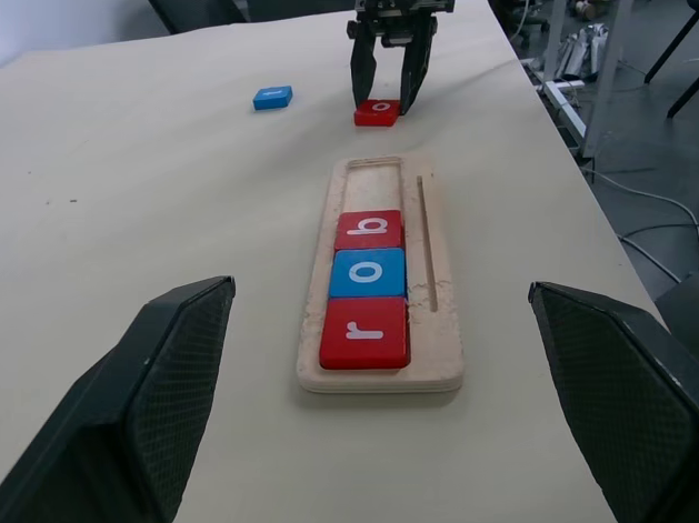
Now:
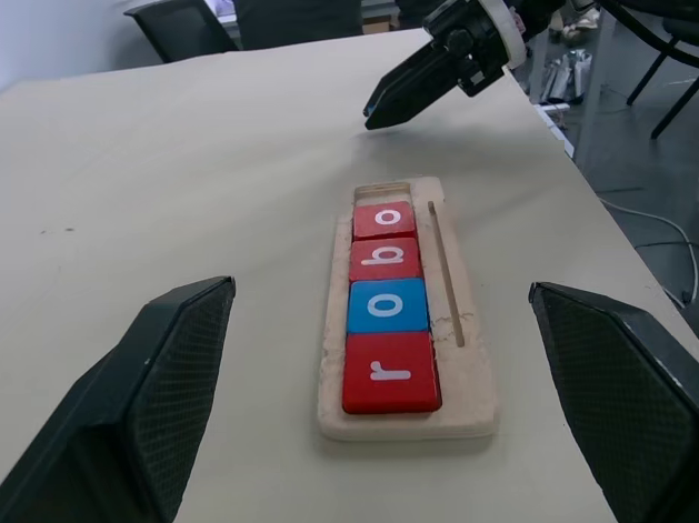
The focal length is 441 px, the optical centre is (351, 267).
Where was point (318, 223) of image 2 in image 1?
[310, 195]
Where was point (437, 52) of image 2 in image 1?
moved
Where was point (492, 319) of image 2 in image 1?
[468, 287]
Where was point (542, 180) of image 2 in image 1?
[531, 156]
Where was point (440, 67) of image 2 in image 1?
moved
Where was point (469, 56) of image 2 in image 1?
moved
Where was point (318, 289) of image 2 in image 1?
[306, 257]
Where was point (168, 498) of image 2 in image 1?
on the gripper
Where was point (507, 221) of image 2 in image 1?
[492, 195]
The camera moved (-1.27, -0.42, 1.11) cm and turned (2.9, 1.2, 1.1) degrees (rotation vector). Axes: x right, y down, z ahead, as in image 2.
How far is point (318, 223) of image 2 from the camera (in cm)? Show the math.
Same point in image 1: (310, 195)
Lens distortion: small
Without the rotation = (310, 195) rotated by (-2.9, -1.2, -1.1) degrees = (300, 218)
Disparity in x = 300 - 318 = -18 px
Pixels from centre = 300 - 351 = -51 px
Depth = (focal length * move right - pixels from centre * move ahead) / disparity = (441 * (-1.27) - (-51) * 1.11) / (-18) = (-560.07 - (-56.61)) / (-18) = -503.46 / (-18) = 28.0 cm
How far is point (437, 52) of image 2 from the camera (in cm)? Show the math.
Same point in image 1: it moved, so can't triangulate
Estimated depth ~ 29.9 cm
